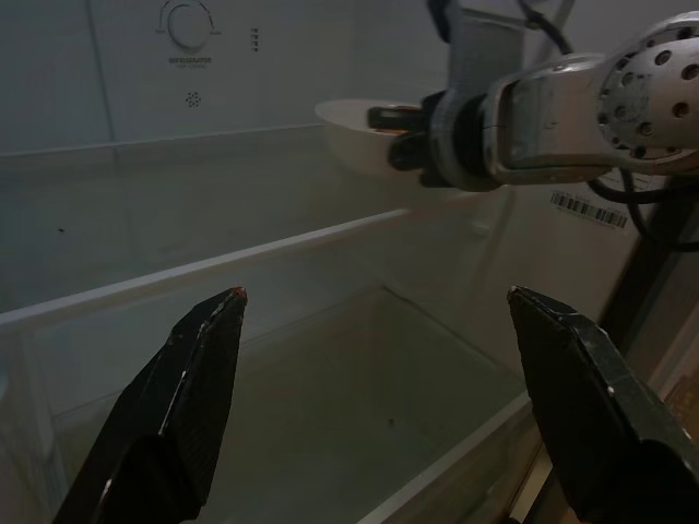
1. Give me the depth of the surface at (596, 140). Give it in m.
0.189 m.
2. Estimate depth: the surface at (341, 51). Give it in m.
0.539 m.
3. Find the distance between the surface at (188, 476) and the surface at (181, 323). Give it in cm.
2.8 cm.
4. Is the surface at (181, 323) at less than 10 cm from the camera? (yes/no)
Yes.
